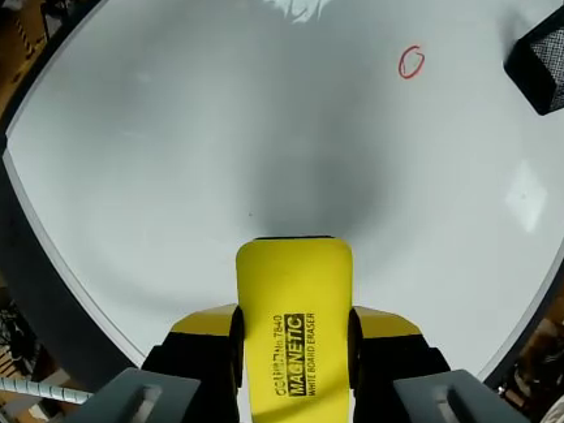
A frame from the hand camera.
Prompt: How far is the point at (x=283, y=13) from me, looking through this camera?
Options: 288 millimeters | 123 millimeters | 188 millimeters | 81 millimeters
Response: 188 millimeters

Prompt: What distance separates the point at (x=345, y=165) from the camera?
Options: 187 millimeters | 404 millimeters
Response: 187 millimeters

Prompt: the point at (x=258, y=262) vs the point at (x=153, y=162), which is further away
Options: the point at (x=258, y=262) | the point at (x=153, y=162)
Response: the point at (x=153, y=162)

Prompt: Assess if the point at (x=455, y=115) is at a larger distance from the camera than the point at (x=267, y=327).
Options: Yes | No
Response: Yes

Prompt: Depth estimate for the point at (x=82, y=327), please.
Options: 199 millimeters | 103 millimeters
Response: 199 millimeters

